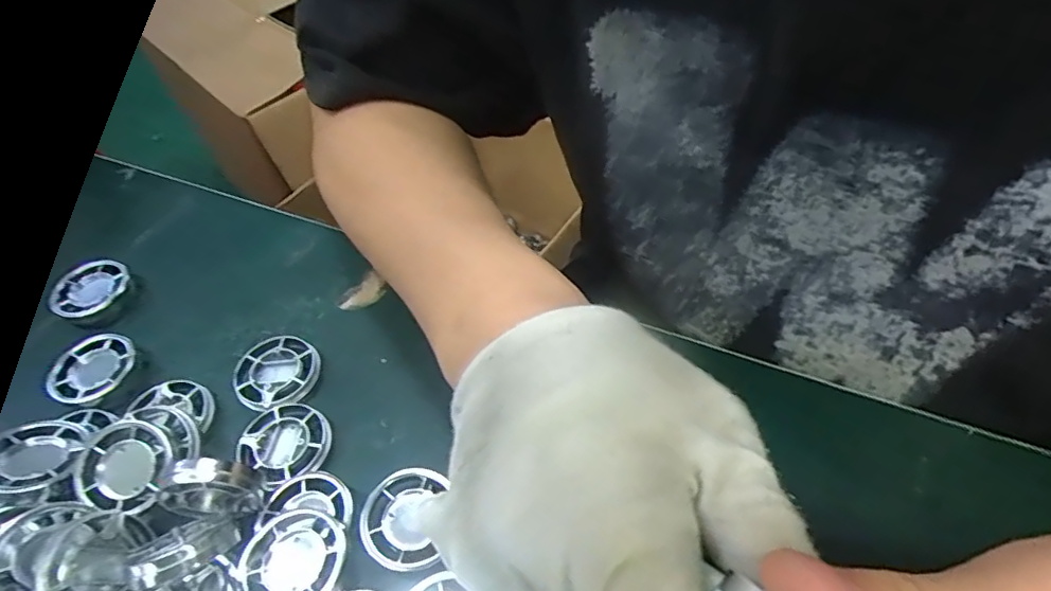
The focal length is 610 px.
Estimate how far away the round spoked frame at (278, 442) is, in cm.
26.3
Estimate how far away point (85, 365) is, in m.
0.285
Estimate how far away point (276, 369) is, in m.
0.284
